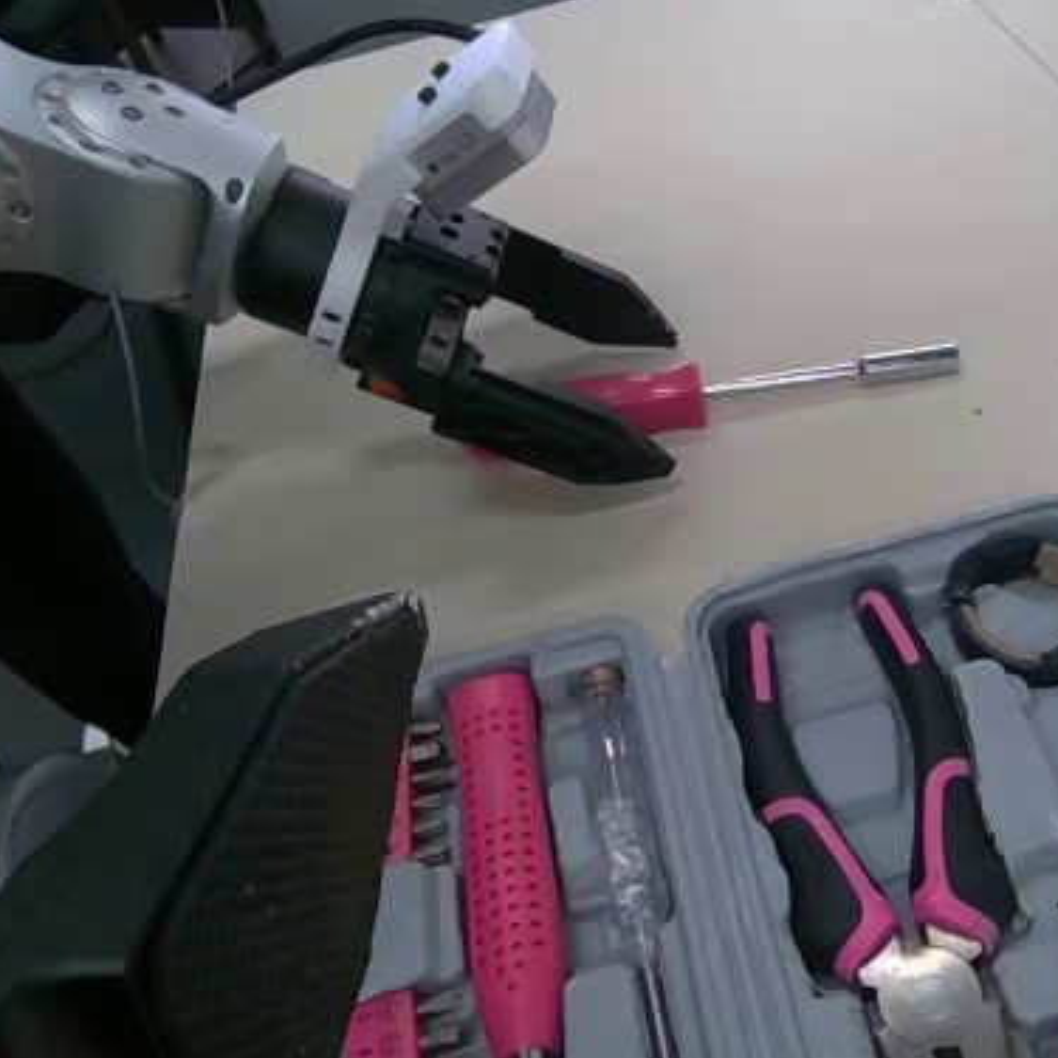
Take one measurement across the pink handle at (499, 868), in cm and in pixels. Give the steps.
Actual size ≈ 2.1 cm
Edge pixels: (468, 871), (555, 864)
Size in pixels = √((555 − 468)² + (871 − 864)²) = 87 px
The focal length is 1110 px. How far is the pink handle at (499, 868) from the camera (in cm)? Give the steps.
Depth = focal length × actual size ÷ size in pixels = 1110 × 2.1 ÷ 87 = 26.8 cm
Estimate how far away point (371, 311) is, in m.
0.326
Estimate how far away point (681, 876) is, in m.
0.258
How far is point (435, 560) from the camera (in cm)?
36.3
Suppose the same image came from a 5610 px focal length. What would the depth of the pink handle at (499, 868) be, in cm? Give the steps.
Depth = focal length × actual size ÷ size in pixels = 5610 × 2.1 ÷ 87 = 135.4 cm
